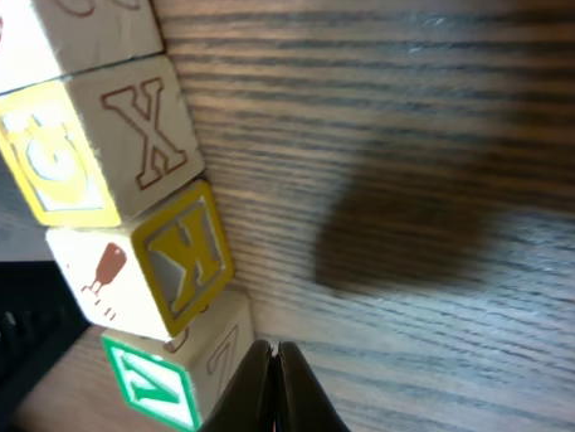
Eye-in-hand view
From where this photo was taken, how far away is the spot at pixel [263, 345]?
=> about 3.5 inches
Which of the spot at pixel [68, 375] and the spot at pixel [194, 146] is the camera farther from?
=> the spot at pixel [68, 375]
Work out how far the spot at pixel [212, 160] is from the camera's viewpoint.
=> about 4.0 inches
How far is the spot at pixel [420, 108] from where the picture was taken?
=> about 3.0 inches
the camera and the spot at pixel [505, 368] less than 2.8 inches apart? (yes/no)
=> no
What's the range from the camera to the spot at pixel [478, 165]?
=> about 3.0 inches
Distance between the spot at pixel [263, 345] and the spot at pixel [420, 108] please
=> about 2.3 inches
